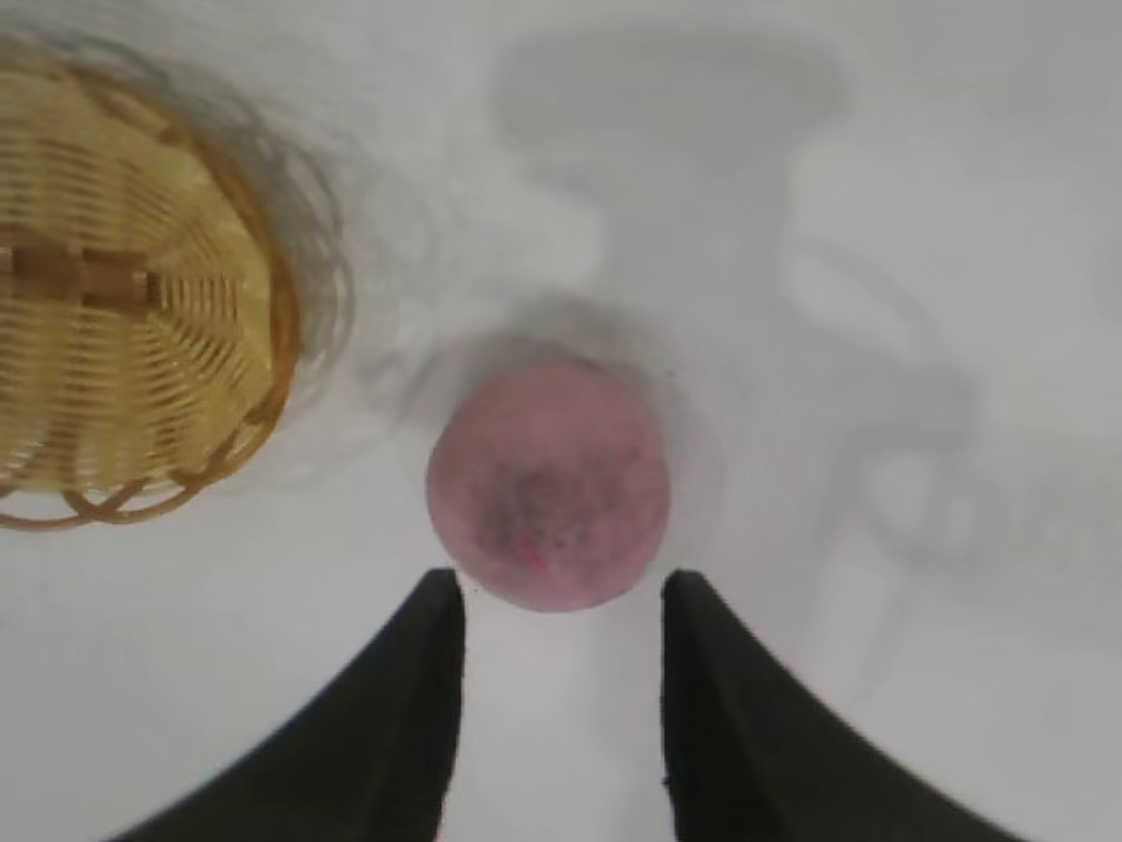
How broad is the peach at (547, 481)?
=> approximately 0.061 meters
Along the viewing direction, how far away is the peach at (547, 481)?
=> approximately 0.207 meters
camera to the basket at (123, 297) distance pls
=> approximately 0.238 meters
